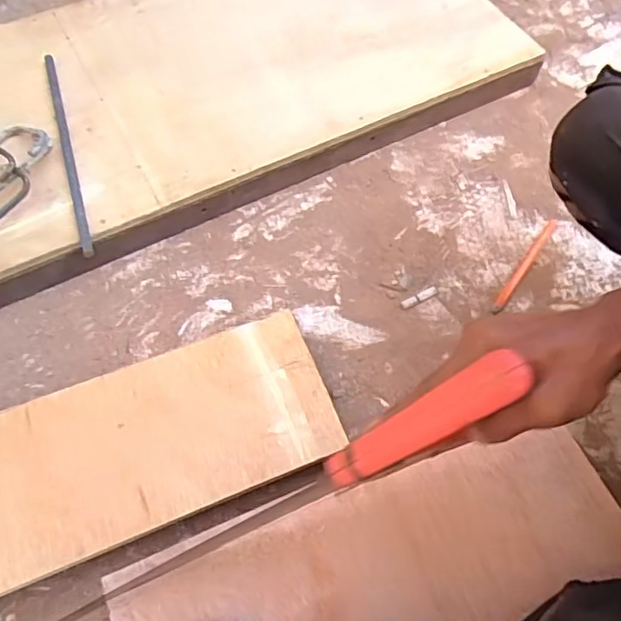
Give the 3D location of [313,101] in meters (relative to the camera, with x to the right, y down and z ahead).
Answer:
(0.004, -0.278, 0.762)

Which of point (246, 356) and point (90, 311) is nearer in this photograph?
point (246, 356)

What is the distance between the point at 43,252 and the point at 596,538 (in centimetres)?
60.5

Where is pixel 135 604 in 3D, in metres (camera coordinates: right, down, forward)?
(-0.132, 0.222, 0.431)

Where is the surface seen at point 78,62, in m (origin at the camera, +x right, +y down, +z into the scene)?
(-0.312, -0.334, 0.770)

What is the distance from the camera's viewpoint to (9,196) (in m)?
0.613

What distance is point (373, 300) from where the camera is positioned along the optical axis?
0.676 metres

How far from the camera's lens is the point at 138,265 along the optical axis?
68.9cm

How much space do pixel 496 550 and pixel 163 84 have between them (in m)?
0.660

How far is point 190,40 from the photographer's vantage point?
0.785m

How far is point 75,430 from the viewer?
537 mm

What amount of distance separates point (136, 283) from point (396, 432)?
17.54 inches

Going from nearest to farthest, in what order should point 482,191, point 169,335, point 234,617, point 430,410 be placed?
1. point 430,410
2. point 234,617
3. point 169,335
4. point 482,191

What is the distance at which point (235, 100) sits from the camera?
2.460 feet

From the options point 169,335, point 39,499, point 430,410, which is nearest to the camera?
point 430,410

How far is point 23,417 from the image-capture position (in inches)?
21.34

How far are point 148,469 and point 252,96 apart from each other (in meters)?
0.497

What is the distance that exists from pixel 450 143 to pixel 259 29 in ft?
1.036

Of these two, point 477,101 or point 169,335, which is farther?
point 477,101

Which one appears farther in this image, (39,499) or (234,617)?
(39,499)

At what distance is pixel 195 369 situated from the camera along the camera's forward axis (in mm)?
570

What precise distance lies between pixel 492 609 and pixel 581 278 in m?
0.430

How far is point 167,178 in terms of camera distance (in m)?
0.680
